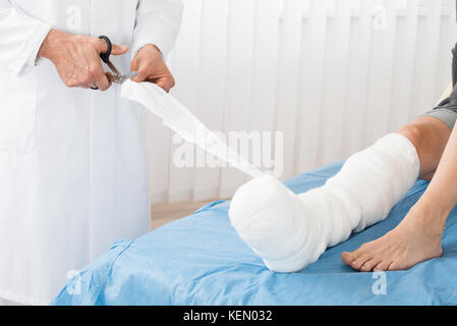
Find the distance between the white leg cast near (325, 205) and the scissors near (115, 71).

2 ft.

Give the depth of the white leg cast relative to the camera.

6 ft.

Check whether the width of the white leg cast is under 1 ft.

Yes.

